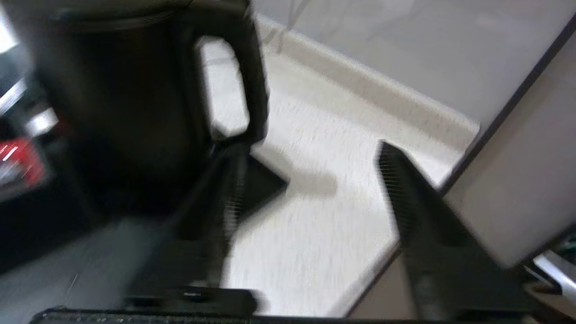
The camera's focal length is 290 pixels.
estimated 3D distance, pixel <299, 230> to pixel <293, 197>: 4 centimetres.
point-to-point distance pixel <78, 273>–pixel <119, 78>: 16 centimetres.
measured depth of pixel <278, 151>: 35 centimetres.
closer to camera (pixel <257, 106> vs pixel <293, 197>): Pixel <257, 106>.
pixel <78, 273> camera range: 24 centimetres.
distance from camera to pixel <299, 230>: 29 centimetres.
